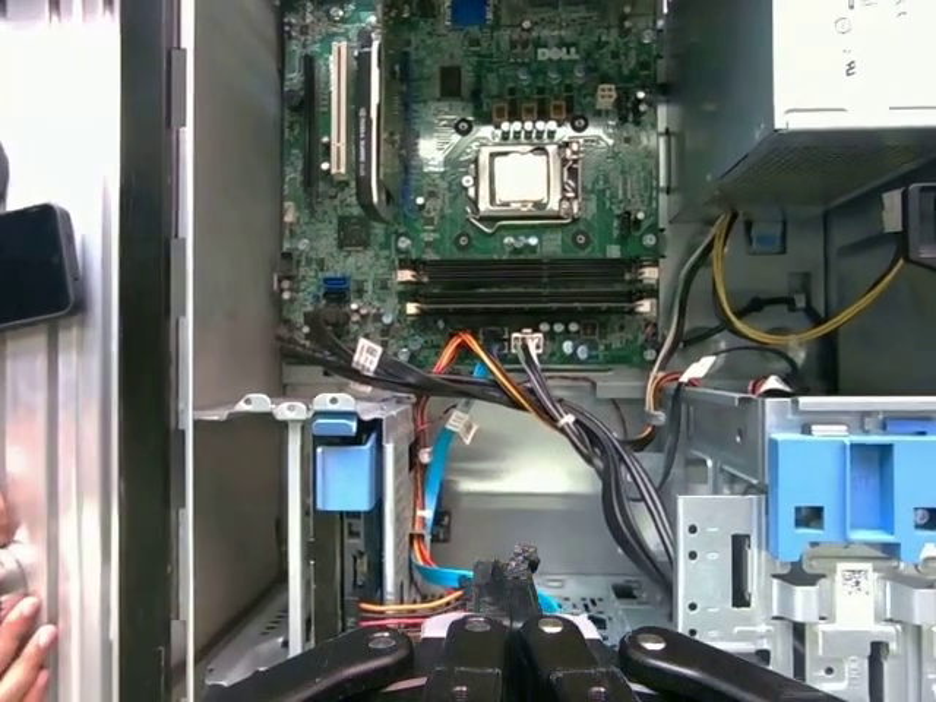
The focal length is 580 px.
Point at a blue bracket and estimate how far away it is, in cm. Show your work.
Location: (863, 489)
Edge pixels: (851, 436), (851, 543)
Apparent size = 543 - 436 = 107 px
Physical size ≈ 3.9 cm
Distance from the camera = focal length · physical size / apparent size = 580 · 3.9 / 107 = 21.1 cm
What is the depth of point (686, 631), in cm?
22.1
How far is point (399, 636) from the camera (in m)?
0.107
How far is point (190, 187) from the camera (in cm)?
22.9
